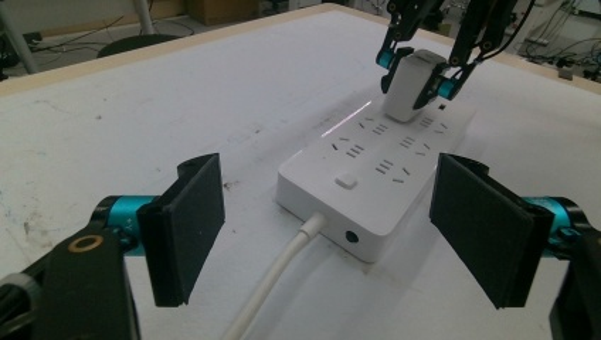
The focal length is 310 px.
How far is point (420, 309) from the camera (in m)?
0.17
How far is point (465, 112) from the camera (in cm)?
30.2
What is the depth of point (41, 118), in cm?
28.4
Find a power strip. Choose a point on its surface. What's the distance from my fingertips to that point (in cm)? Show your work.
Where the fingertips would meet: at (328, 187), depth ≈ 11.2 cm
Power strip: at (356, 179), depth ≈ 20.7 cm
Ahead = object depth - fingertip depth = 20.7 - 11.2 = 9.5 cm
Right of the fingertips ≈ 2.8 cm
Down from the fingertips ≈ 0.0 cm
Straight-line distance = √(ahead² + right² + down²) = √(9.5² + 2.8² + 0.0²) = 9.9 cm
